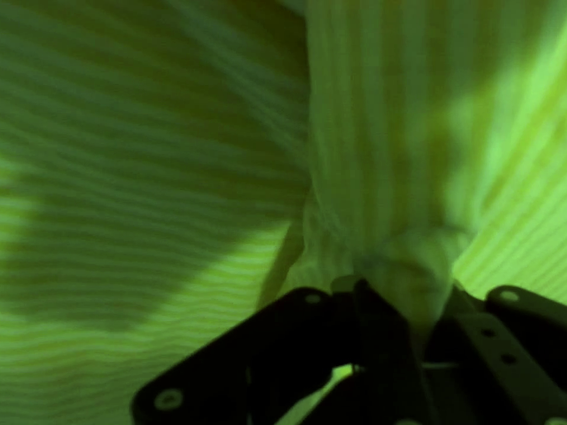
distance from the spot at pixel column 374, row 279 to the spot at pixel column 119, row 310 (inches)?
5.2 inches

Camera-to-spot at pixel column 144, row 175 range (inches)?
6.5 inches

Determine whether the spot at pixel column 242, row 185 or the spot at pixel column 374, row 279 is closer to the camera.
the spot at pixel column 374, row 279

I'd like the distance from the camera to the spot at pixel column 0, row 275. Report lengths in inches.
6.8 inches

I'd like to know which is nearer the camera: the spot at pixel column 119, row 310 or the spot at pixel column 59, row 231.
the spot at pixel column 59, row 231

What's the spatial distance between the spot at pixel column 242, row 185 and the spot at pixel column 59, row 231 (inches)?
2.9 inches

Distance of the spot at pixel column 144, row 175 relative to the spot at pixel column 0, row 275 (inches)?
2.7 inches

